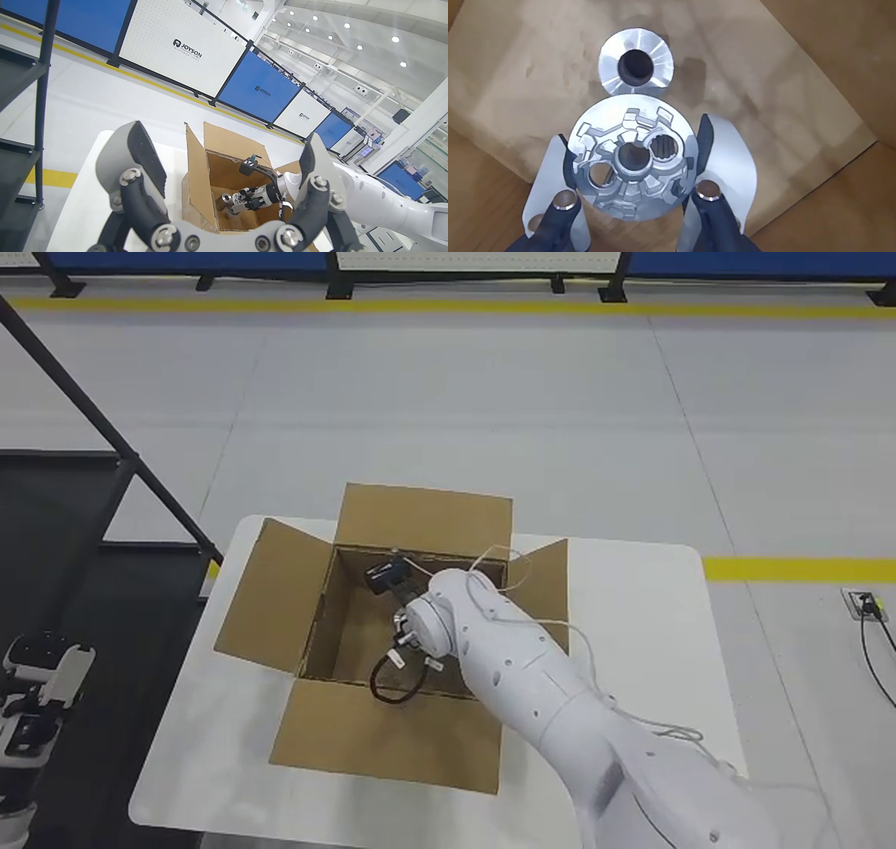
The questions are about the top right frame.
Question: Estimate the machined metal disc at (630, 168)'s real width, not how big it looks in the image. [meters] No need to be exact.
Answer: 0.05 meters

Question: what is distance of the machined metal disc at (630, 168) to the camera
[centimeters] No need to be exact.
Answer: 11 centimeters

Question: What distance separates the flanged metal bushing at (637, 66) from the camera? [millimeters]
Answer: 139 millimeters

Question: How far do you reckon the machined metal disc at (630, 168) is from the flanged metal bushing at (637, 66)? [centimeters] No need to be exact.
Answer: 6 centimeters

